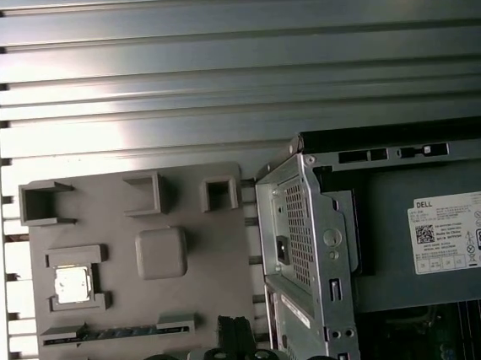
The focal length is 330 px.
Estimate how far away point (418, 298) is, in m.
0.187
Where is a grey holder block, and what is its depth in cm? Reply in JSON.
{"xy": [37, 195], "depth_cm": 31.9}
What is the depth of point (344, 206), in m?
0.174
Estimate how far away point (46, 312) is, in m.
0.321
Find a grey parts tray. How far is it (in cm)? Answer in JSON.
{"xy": [86, 222], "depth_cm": 33.7}
